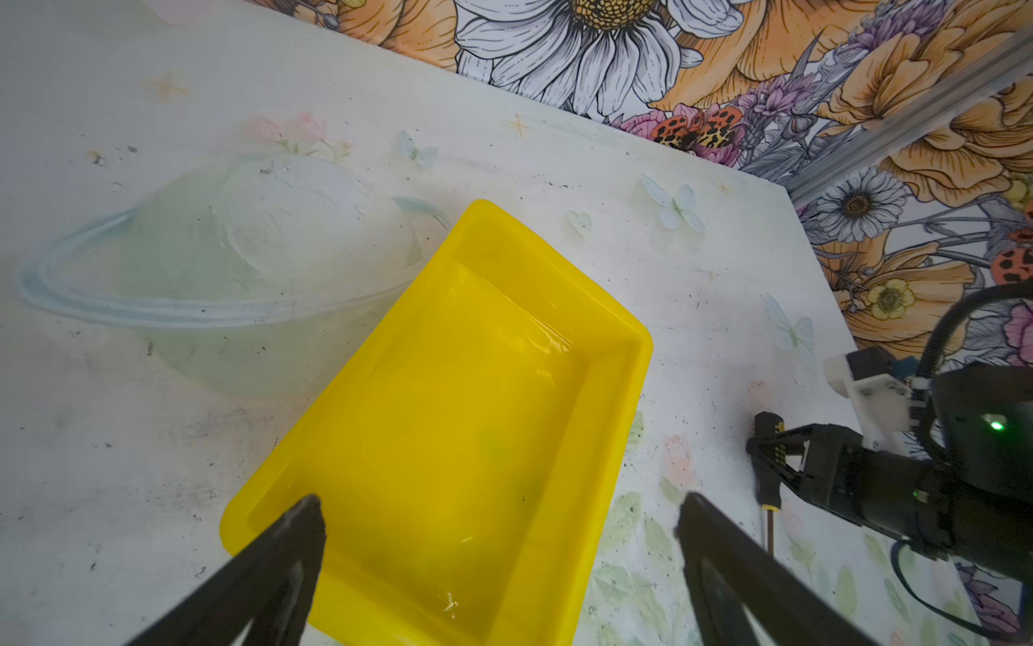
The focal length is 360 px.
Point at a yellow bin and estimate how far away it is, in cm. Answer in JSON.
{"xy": [457, 447], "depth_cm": 26.6}
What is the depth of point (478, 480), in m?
0.26
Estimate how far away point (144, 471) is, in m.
0.20
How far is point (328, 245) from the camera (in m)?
0.29
